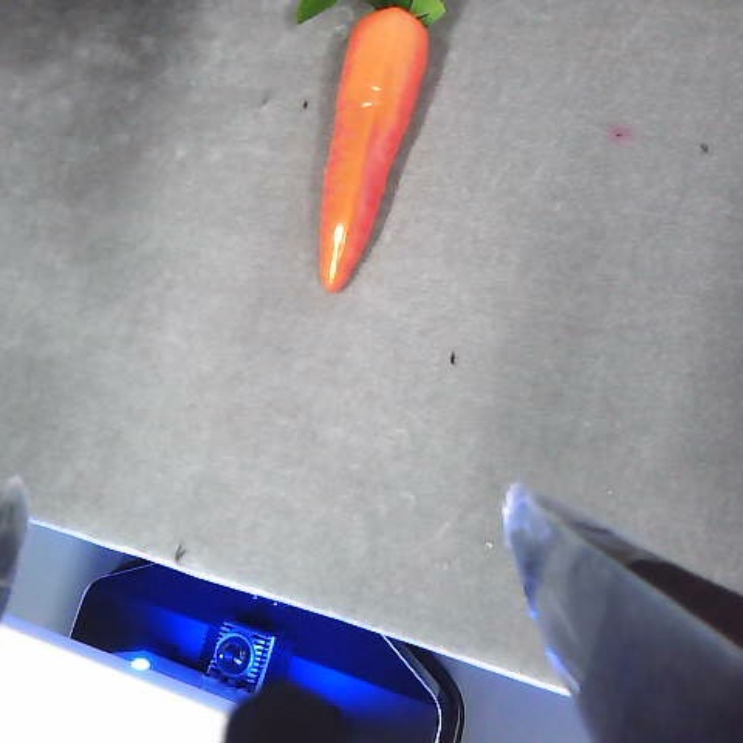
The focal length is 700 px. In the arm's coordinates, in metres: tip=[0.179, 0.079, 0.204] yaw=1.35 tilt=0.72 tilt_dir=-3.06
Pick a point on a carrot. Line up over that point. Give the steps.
Carrot: at (386, 65)
Where the gripper would land: (377, 556)
Error right in the image ≈ 0.017 m
Error up in the image ≈ 0.225 m
Image right, in the arm's axes = (cos(yaw), sin(yaw)) = (cos(1.35), sin(1.35)) = (0.219, 0.976)
Image up, in the arm's axes = (-sin(yaw), cos(yaw)) = (-0.976, 0.219)
Move = error right × image right + error up × image up = 0.017 × (0.219, 0.976) + 0.225 × (-0.976, 0.219) = (-0.216, 0.066) m
New position = tip + move = (0.179, 0.079) + (-0.216, 0.066) = (-0.037, 0.145) m
Distance to move = √((-0.216)² + 0.066²) = 0.226 m
Already lined up (within 0.02 m)? 0.226 ≥ 0.02, so no
